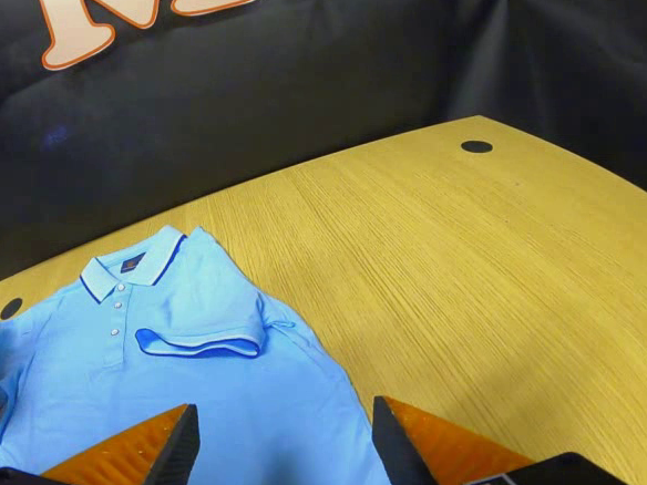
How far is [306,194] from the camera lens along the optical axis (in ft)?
1.665

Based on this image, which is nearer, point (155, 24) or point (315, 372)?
point (315, 372)

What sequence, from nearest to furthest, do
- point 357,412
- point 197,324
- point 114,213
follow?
point 357,412 < point 197,324 < point 114,213

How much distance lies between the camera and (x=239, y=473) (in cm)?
18.9

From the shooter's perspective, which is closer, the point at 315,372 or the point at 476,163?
the point at 315,372

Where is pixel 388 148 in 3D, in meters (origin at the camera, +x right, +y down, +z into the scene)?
(0.117, -0.186, 0.599)

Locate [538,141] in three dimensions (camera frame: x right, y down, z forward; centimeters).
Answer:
(39.8, -21.1, 53.8)

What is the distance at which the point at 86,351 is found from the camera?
0.304m

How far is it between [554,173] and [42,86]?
2.520 feet

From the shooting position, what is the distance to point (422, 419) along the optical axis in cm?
12.0

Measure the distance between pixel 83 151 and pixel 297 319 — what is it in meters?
0.440

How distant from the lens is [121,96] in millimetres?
422

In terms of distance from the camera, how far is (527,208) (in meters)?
0.386

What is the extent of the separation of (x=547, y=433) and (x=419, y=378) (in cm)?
11.4

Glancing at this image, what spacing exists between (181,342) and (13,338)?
0.305m

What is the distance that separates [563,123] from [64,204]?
1.269m

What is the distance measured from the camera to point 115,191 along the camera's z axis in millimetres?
499

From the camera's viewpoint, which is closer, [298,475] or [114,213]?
[298,475]

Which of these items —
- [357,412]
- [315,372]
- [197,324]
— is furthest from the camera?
[197,324]

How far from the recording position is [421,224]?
1.303ft

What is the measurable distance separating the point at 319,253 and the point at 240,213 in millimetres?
169

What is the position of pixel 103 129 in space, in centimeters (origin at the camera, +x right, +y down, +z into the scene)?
(-32.4, -20.1, 43.6)

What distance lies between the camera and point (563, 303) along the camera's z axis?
0.262m
